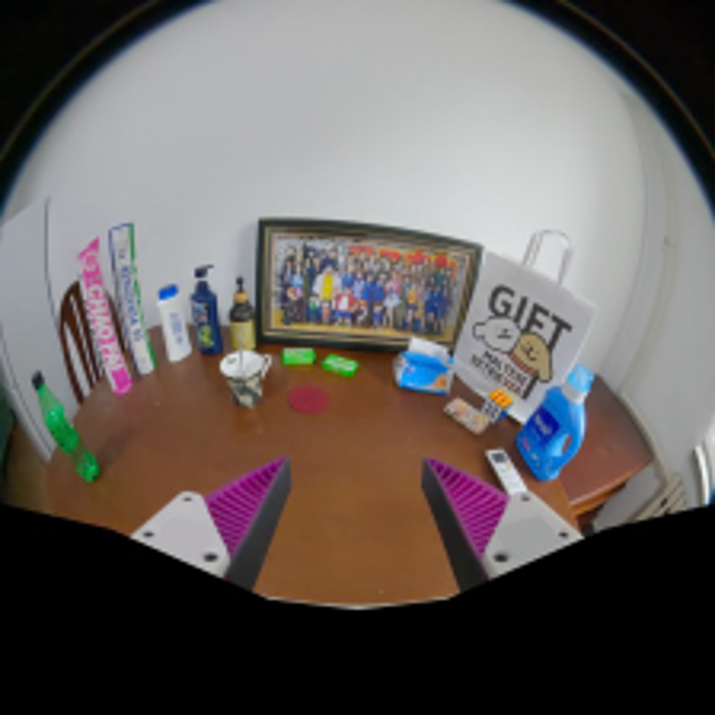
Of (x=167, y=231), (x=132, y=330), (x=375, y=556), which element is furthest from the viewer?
(x=167, y=231)

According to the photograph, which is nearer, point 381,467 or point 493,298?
point 381,467

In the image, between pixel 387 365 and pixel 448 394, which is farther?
pixel 387 365

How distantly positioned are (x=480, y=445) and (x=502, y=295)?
350 mm

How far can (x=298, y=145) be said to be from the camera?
0.567 meters

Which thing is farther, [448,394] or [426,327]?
[426,327]

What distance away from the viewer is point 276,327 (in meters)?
0.774

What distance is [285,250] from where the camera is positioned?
2.261 ft

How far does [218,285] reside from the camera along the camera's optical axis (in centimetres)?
77.0

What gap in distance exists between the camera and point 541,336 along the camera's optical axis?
1.737ft

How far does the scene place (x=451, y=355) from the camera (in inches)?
32.94

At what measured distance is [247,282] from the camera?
0.775m

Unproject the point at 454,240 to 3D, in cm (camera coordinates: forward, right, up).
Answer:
(68.0, 26.2, 31.3)

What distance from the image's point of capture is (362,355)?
793 mm

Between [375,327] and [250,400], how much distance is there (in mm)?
405

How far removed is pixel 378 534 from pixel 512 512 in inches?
14.40

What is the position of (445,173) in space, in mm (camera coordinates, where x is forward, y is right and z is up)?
(629, 243, 510)

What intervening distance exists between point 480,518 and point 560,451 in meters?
0.562

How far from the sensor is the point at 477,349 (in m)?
0.682

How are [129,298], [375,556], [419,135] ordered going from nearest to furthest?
[375,556] < [129,298] < [419,135]

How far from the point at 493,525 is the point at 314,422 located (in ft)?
1.669

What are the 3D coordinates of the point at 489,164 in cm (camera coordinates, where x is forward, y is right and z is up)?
(60.3, 38.9, 56.6)

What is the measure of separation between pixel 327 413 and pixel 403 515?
27.3cm
